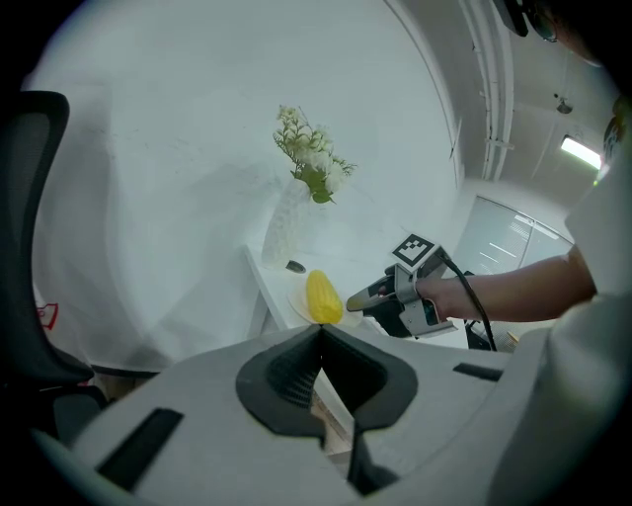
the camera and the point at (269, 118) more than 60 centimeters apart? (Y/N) N.
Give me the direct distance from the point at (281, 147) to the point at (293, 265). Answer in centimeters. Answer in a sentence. The real-world distance between the point at (281, 147) and the point at (293, 265) is approximately 29.2 centimeters.
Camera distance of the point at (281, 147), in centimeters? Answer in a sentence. The point at (281, 147) sits 27.1 centimeters from the camera.
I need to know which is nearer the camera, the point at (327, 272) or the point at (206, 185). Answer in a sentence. Between the point at (327, 272) and the point at (206, 185), the one that comes first in depth is the point at (206, 185).
